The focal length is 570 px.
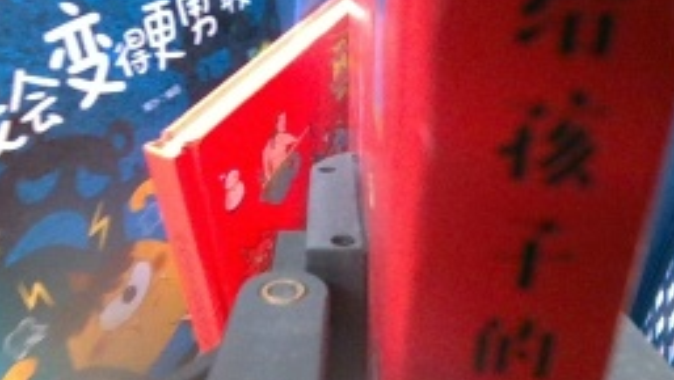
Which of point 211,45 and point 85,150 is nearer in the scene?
point 85,150

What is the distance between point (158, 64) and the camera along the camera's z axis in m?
0.254

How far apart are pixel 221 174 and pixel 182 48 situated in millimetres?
123

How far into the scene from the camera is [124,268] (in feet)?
0.866

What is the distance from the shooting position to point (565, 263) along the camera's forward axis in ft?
0.132

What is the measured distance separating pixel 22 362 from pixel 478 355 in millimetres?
236

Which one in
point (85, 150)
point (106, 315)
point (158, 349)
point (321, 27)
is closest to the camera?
point (321, 27)

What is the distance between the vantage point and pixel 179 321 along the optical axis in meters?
0.307

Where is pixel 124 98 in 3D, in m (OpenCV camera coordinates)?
(-0.091, -0.039, 0.242)

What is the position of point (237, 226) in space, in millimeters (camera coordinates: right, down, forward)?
(-31, 11, 180)

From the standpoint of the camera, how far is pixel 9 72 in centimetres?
19.6

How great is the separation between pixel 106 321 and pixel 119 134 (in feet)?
0.282

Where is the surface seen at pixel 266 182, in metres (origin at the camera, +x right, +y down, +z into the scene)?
(-0.023, -0.003, 0.189)

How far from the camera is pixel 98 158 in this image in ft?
0.777

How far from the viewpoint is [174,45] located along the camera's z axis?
0.260 metres

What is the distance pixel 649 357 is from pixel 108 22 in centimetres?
22.4

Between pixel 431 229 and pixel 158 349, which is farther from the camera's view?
pixel 158 349

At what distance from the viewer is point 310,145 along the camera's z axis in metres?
0.211

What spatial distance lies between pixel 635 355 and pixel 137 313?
0.833 ft

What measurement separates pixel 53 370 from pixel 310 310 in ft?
0.712

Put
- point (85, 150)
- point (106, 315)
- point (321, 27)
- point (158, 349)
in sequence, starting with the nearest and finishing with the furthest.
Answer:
point (321, 27)
point (85, 150)
point (106, 315)
point (158, 349)

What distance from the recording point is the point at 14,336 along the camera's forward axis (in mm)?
222

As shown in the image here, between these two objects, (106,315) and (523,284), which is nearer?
(523,284)
